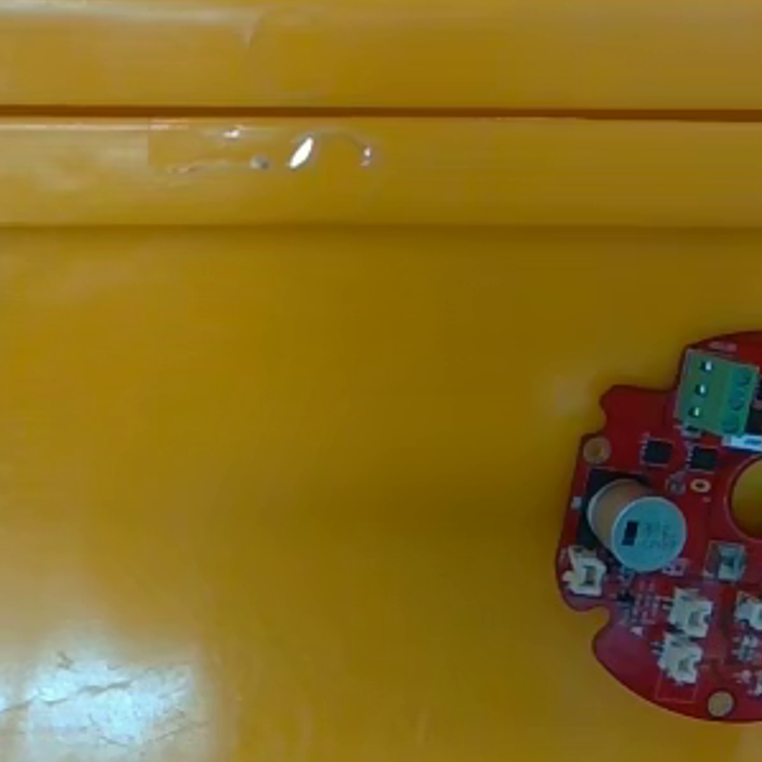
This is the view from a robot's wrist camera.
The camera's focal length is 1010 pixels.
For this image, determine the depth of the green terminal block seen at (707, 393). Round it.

22 cm

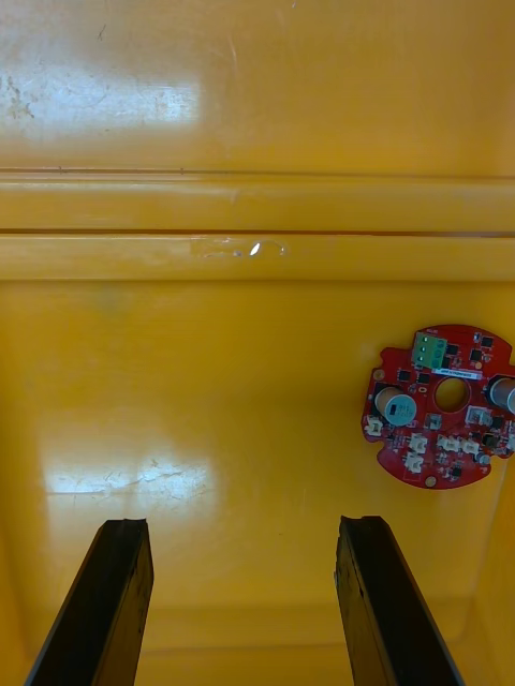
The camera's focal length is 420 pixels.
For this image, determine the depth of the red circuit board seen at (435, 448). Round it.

23 cm

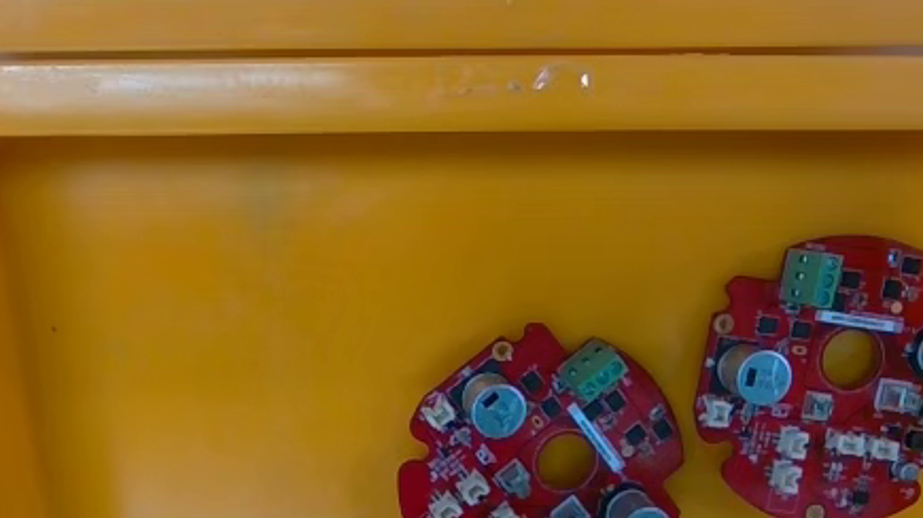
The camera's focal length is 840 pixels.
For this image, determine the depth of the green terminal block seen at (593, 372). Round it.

25 cm

